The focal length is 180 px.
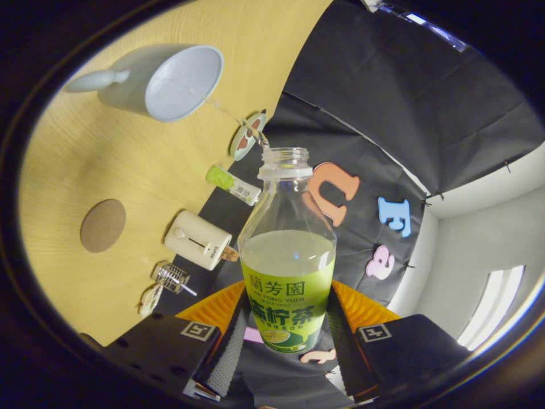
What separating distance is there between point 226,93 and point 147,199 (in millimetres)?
358

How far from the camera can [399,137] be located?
2.721 feet

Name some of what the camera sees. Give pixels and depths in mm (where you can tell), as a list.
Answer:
- small cream-coloured box (198,240): 461 mm
- pale blue cup (173,82)
- round brown coaster (103,225)
- wooden counter (93,159)
- small green-capped tube (233,184): 537 mm
- clear plastic bottle (288,250)

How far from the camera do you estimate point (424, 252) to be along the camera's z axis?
1045 mm

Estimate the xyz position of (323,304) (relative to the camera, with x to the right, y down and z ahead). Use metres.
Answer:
(0.031, 0.075, 0.099)

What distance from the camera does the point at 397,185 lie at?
3.315 feet

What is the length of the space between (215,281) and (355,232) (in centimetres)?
75.8

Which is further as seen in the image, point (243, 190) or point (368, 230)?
point (368, 230)

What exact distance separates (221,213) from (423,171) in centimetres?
130.7

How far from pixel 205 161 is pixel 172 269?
44.7 cm

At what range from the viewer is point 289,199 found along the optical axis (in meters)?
0.099

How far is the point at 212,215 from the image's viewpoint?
747mm

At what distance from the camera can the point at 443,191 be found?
957 millimetres

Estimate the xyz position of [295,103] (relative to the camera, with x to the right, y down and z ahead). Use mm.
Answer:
(111, -648, 869)

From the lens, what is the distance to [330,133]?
903 mm

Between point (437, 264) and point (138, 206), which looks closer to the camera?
point (138, 206)

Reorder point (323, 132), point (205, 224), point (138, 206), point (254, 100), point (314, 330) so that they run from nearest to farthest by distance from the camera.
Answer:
point (314, 330), point (138, 206), point (205, 224), point (254, 100), point (323, 132)

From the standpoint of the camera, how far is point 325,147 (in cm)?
89.3
